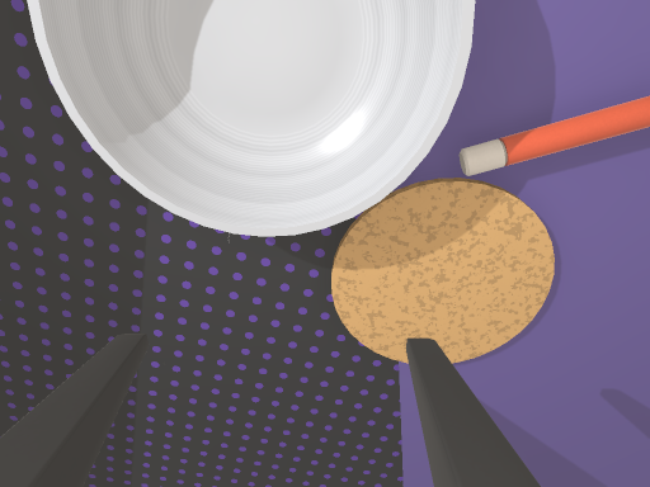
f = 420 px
Question: 0.09 meters: is the point at [287, 147] farther than that from the camera?
Answer: Yes

Question: Any idea how far the point at [500, 109] is from the coaster at [442, 269] (m)?
Answer: 0.064 meters

Question: The point at [524, 56] or the coaster at [442, 269]: which one is nearer the camera?
Answer: The point at [524, 56]

